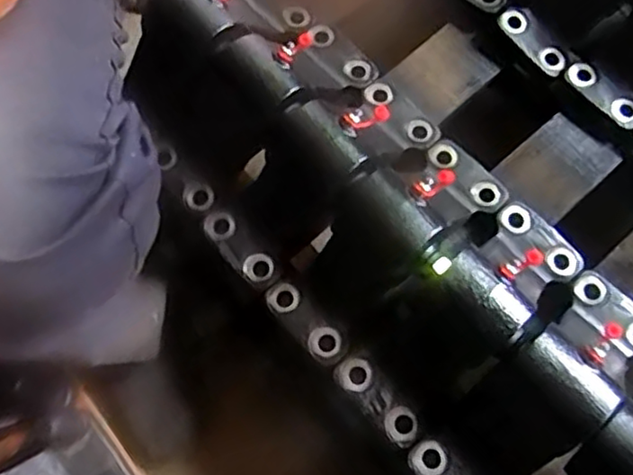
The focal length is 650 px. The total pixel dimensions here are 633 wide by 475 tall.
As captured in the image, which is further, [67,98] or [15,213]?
[67,98]

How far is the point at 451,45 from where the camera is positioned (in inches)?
24.85

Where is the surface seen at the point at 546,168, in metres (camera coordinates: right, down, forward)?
(0.209, -0.063, 0.587)

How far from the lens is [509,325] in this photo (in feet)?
1.501

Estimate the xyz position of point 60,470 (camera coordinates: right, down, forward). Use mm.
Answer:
(-191, 173, 481)

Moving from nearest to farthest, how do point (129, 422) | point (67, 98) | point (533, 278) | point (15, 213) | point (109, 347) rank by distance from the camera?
1. point (15, 213)
2. point (67, 98)
3. point (109, 347)
4. point (533, 278)
5. point (129, 422)

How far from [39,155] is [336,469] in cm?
45.0

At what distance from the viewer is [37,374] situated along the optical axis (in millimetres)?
455

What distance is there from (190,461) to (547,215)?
0.404 meters

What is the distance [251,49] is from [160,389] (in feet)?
1.052

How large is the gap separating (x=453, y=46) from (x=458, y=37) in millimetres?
12

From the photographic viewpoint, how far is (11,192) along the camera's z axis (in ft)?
0.762

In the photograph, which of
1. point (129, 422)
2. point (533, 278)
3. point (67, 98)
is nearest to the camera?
point (67, 98)

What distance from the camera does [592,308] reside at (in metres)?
0.516

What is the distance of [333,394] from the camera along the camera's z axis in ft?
2.017

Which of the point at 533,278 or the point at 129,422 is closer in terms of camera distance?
the point at 533,278

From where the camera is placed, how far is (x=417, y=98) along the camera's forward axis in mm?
610

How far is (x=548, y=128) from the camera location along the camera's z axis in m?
0.599

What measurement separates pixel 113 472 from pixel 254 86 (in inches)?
12.77

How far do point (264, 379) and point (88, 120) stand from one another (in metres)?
0.402

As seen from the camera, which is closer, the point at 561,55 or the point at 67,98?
the point at 67,98

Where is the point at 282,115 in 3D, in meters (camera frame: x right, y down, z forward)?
(-0.028, -0.101, 0.534)

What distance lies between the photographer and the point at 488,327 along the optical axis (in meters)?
0.472
